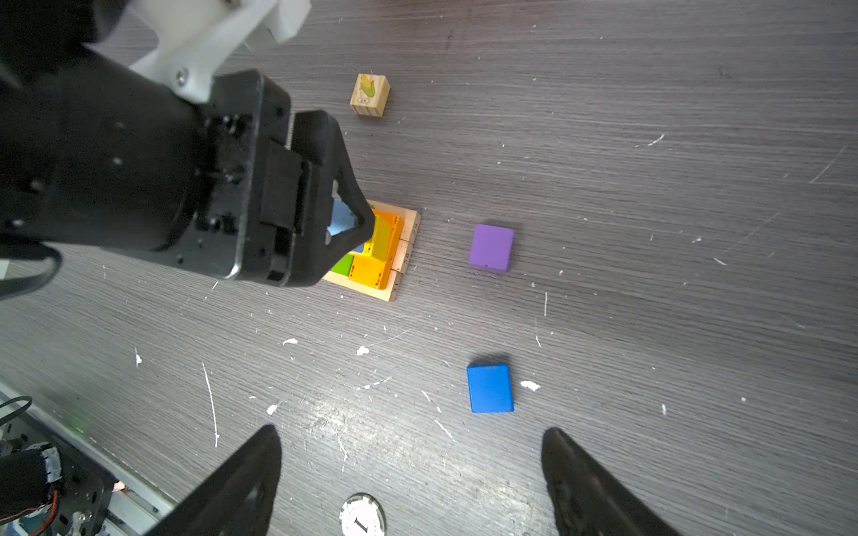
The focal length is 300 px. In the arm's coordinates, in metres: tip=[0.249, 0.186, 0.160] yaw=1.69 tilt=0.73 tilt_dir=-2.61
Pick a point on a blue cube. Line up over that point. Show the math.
Blue cube: pixel (489, 389)
Spot straight below the gripper: (470, 378)
Gap right in the image: about 0.013 m
Gap up in the image: about -0.007 m
Image right, in the arm's axes = (cos(yaw), sin(yaw)) = (cos(1.69), sin(1.69)) = (-0.119, 0.993)
Image up, in the arm's axes = (-sin(yaw), cos(yaw)) = (-0.993, -0.119)
Move = gap right * image right + gap up * image up = 0.013 * (-0.119, 0.993) + (-0.007) * (-0.993, -0.119) = (0.005, 0.014) m
Goal = tip + move = (0.249, 0.186) + (0.005, 0.014) = (0.254, 0.200) m
Length of the move = sqrt(0.005^2 + 0.014^2) = 0.015 m
Lined up before moving (within 0.02 m)? 0.015 < 0.02, so yes
